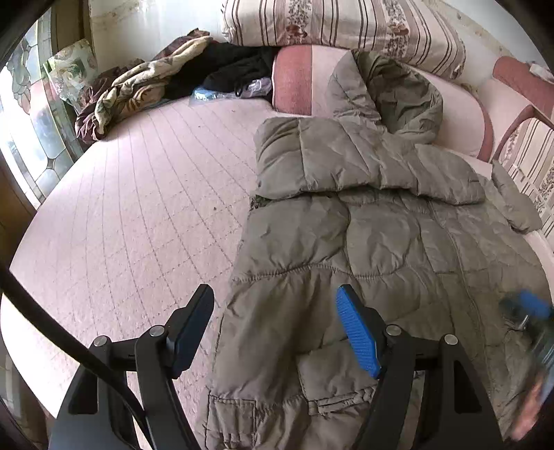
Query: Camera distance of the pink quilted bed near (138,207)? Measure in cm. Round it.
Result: 26
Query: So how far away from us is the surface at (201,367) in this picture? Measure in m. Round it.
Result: 0.14
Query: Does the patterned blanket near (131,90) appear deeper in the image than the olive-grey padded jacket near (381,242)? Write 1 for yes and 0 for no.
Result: 1
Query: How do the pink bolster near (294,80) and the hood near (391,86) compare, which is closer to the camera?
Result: hood
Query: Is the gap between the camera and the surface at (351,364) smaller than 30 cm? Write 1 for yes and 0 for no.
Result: 1
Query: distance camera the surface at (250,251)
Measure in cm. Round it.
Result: 18
